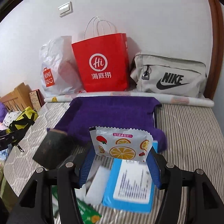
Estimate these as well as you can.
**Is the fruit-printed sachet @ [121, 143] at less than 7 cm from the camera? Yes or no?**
No.

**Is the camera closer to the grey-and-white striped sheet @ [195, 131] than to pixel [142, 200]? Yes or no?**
No.

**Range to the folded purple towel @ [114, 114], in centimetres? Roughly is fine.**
39

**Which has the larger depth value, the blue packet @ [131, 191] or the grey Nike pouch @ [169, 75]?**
grey Nike pouch

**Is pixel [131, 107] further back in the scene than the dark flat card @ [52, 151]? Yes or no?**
Yes.

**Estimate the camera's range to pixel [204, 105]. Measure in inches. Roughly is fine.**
13

